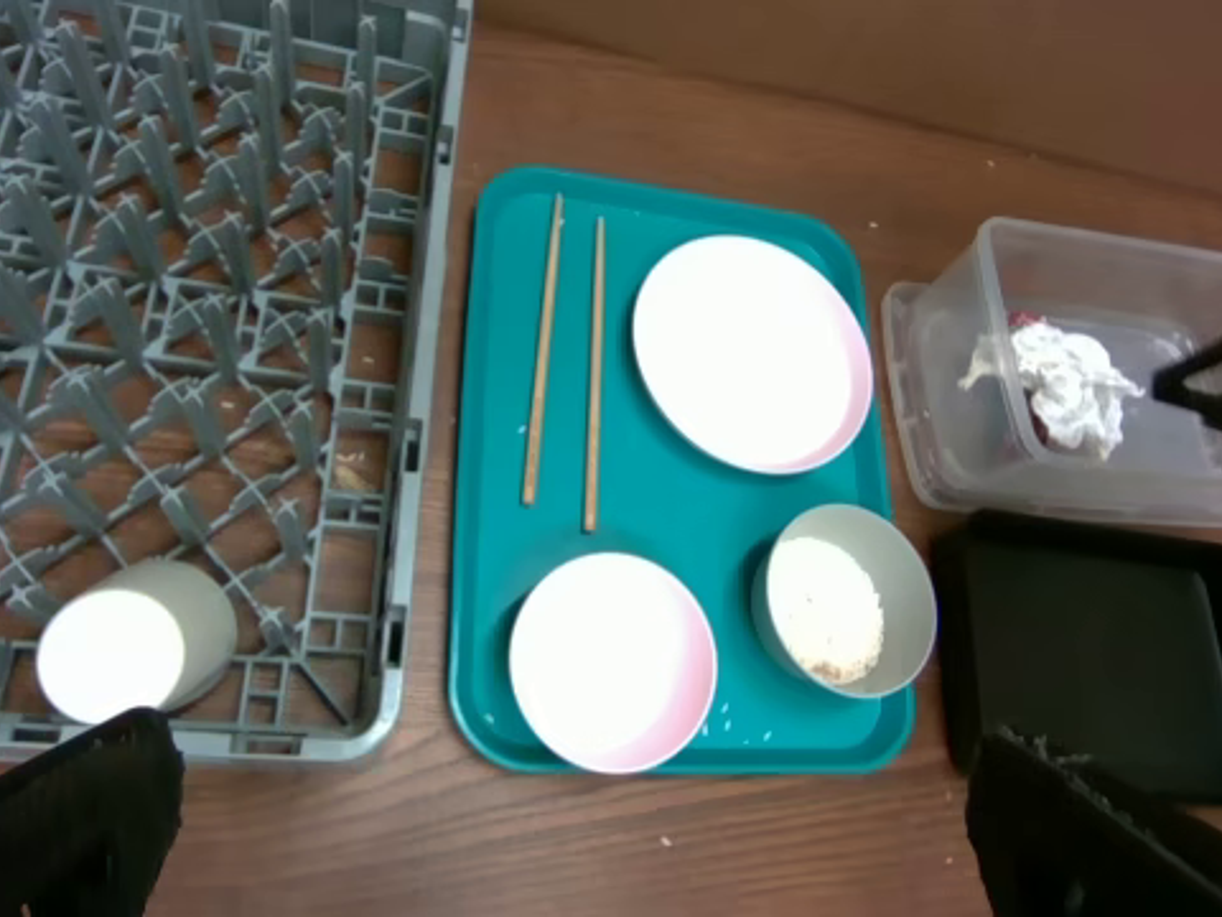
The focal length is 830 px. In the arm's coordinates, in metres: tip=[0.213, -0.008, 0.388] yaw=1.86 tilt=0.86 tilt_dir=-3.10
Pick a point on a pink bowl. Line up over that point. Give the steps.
Pink bowl: at (612, 653)
Where the gripper would land: (373, 770)
Error right in the picture ~ 0.128 m
Error up in the picture ~ 0.066 m
Picture right, in the arm's axes = (cos(yaw), sin(yaw)) = (cos(1.86), sin(1.86)) = (-0.285, 0.958)
Picture up, in the arm's axes = (-sin(yaw), cos(yaw)) = (-0.958, -0.285)
Move = error right * picture right + error up * picture up = 0.128 * (-0.285, 0.958) + 0.066 * (-0.958, -0.285) = (-0.100, 0.104) m
Target = tip + move = (0.213, -0.008) + (-0.100, 0.104) = (0.113, 0.096) m
Length of the move = sqrt((-0.100)**2 + 0.104**2) = 0.144 m
Lined up already (within 0.02 m)? 0.144 >= 0.02, so no
